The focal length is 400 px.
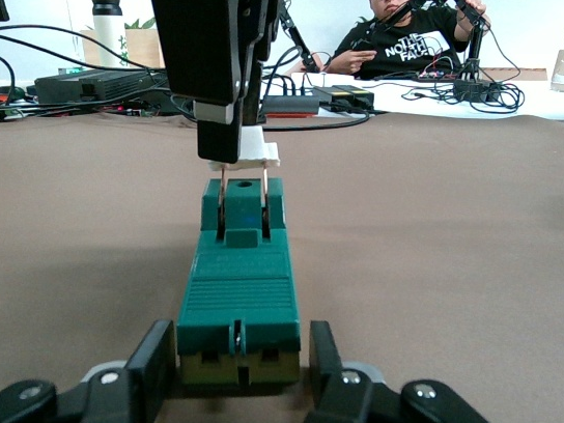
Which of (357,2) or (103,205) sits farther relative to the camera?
(357,2)

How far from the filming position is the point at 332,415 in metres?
0.094

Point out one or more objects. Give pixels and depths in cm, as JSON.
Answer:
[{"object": "raised white lever", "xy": [250, 146], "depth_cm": 21.9}, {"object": "load switch", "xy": [240, 285], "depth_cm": 15.9}]

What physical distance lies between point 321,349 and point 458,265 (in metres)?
0.132

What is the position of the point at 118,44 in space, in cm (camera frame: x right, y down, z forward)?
(-41.0, -42.0, 98.8)

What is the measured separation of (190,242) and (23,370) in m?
0.117

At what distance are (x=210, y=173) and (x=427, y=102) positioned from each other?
1.996ft

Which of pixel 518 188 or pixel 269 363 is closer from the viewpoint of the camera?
pixel 269 363

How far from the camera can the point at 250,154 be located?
0.708ft

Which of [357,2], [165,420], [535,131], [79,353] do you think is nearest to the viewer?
[165,420]

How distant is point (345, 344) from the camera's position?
0.172 m

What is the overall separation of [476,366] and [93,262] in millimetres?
203

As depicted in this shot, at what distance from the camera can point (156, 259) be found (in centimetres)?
23.6

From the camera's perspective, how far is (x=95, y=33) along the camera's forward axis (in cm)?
97.7

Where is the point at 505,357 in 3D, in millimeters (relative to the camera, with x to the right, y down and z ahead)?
(92, 60, 166)

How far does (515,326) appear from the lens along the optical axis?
0.604ft

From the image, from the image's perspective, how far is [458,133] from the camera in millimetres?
555

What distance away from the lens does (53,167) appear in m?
0.403
